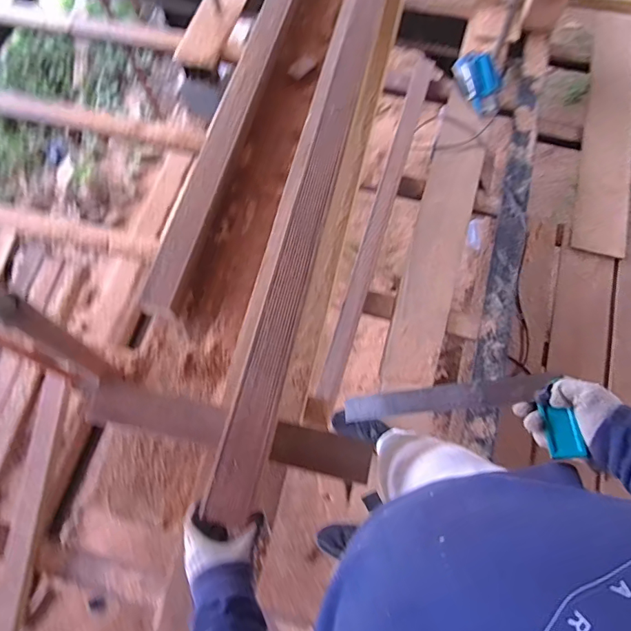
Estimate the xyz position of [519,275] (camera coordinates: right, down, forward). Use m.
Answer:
(0.727, -0.142, 1.584)

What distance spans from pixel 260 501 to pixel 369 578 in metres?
0.367

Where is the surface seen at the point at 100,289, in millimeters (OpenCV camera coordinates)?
(-1225, -147, 2521)

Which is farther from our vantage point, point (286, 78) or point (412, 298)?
point (412, 298)

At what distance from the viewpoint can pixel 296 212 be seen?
32.63 inches

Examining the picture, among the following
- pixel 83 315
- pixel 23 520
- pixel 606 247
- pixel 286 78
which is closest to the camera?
pixel 286 78

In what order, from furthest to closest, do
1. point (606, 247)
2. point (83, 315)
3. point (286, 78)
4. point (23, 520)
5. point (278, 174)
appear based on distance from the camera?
1. point (83, 315)
2. point (606, 247)
3. point (23, 520)
4. point (286, 78)
5. point (278, 174)

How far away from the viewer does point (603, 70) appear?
6.734 feet

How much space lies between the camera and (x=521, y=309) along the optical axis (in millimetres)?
1588

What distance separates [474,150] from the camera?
1660 mm

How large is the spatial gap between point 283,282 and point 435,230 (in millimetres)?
1009

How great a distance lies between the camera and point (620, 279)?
164.9 cm

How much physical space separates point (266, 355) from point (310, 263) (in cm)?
21.0

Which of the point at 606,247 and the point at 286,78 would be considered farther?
the point at 606,247

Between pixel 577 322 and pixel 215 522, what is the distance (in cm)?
152.3

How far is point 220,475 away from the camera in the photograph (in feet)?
2.120

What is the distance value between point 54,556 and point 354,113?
1.479 meters

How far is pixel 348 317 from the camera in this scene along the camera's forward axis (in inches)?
57.59

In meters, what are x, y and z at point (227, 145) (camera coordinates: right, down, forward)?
(-0.196, -0.379, 0.989)

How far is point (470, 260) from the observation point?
2487 mm

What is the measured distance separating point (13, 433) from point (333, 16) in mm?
1553

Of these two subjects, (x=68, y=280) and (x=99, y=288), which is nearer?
(x=68, y=280)

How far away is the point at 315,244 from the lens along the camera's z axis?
850 mm
